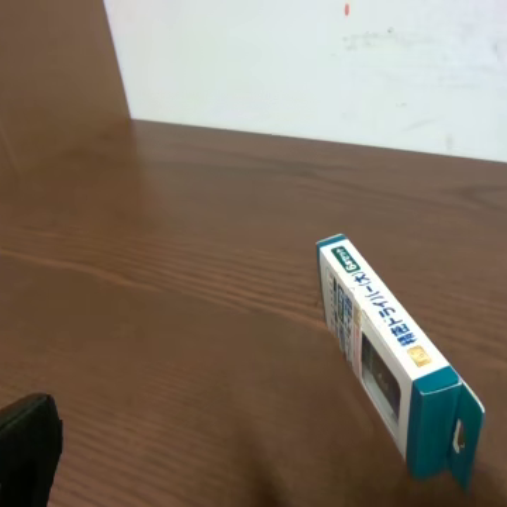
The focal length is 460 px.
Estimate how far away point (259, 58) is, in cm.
60.8
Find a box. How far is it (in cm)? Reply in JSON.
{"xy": [427, 406], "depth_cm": 20.9}
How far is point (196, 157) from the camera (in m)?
0.606
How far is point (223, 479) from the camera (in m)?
0.251
